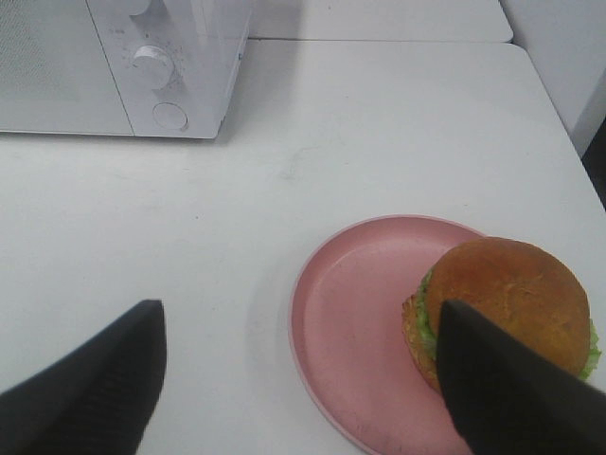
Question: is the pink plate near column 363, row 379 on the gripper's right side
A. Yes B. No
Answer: A

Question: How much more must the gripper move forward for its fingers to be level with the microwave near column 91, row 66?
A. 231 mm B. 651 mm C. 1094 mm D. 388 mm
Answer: D

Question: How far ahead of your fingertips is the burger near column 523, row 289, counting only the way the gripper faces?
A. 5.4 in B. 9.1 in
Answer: A

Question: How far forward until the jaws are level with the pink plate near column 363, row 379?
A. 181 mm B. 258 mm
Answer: A

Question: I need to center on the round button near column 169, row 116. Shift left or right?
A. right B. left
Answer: B

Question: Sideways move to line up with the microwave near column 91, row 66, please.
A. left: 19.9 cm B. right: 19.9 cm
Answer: A

